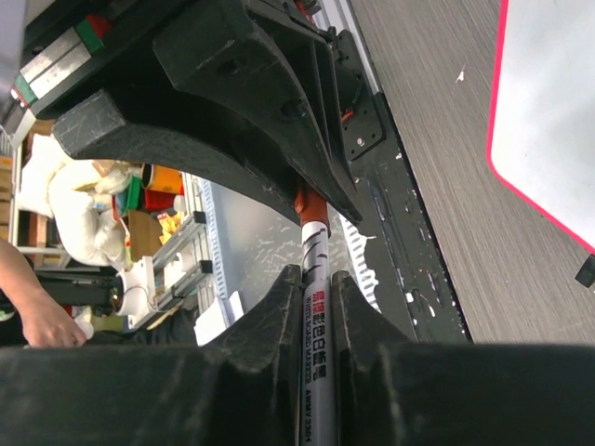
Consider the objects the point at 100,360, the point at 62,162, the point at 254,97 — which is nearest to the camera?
the point at 100,360

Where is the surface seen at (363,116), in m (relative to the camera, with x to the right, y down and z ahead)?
(0.092, -0.147, 0.553)

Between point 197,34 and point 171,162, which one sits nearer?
point 197,34

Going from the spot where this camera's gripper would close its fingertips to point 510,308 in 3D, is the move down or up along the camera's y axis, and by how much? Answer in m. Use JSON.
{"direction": "down", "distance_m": 0.065}

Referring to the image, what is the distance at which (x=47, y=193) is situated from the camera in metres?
3.369

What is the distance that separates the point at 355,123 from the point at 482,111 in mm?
184

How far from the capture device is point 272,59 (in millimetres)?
98

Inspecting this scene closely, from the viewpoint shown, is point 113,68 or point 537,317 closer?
point 113,68

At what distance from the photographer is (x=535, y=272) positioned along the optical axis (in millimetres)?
368

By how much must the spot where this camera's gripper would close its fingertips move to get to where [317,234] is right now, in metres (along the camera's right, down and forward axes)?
(0.000, -0.016, 0.002)

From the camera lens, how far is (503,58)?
302 mm

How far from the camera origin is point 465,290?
0.423 meters

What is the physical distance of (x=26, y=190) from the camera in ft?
11.359

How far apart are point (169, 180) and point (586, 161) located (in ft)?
9.777

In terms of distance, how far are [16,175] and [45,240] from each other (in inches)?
25.58

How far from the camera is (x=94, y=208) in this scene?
127.07 inches

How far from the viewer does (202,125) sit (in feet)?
0.418

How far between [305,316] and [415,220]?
0.387 meters

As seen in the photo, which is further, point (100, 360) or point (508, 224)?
point (508, 224)

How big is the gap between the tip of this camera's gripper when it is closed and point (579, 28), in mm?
230

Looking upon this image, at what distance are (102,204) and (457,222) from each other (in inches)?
129.94

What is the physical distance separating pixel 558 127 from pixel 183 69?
0.296 m

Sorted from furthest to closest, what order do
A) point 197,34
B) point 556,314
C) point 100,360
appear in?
point 556,314 → point 197,34 → point 100,360

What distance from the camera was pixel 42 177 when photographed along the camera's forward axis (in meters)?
3.400

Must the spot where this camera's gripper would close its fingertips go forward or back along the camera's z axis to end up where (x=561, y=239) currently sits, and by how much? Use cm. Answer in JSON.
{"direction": "forward", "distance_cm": 20.5}

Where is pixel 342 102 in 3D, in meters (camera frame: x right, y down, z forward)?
(0.065, -0.169, 0.563)

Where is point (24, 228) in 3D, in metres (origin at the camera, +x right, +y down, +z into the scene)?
(-2.379, 0.046, 3.678)
